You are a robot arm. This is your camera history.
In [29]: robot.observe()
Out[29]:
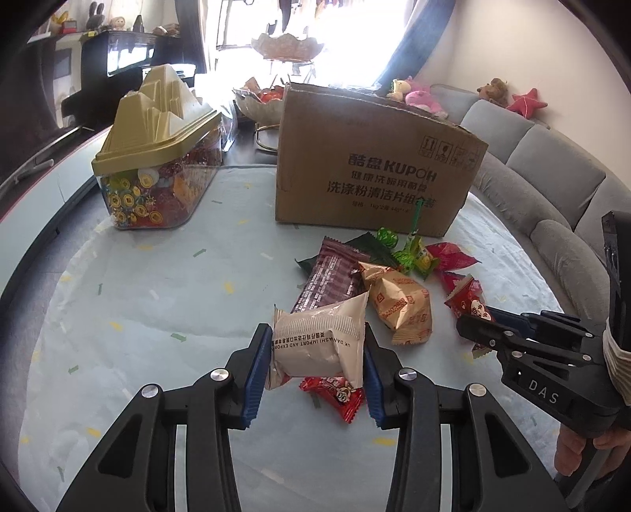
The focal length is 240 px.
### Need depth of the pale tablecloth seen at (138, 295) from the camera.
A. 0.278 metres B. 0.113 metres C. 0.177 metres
C

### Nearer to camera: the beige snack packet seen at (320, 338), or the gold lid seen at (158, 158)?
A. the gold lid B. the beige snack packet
B

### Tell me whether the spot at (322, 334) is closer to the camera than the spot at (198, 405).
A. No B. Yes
A

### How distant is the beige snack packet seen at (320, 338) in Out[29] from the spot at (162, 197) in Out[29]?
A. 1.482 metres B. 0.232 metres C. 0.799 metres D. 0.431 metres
B

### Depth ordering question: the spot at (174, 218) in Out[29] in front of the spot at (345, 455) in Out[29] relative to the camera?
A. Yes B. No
B

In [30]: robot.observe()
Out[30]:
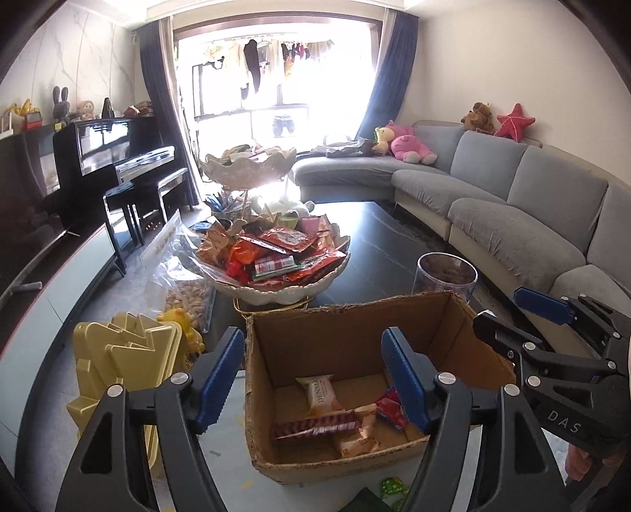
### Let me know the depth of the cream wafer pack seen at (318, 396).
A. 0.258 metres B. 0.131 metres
A

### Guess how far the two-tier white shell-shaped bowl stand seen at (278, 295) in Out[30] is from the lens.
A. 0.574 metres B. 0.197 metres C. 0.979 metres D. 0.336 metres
D

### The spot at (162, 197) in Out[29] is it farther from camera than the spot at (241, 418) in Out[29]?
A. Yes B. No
A

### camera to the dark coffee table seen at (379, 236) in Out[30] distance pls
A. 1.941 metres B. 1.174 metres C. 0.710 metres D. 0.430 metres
C

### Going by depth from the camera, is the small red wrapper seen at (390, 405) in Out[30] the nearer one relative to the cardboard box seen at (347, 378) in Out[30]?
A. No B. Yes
B

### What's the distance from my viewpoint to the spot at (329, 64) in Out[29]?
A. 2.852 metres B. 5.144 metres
A

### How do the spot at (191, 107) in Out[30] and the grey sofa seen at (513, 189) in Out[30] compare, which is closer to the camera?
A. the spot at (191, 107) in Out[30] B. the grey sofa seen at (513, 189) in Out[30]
B

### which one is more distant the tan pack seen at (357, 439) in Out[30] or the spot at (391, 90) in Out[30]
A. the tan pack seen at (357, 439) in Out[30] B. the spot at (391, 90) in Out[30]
B

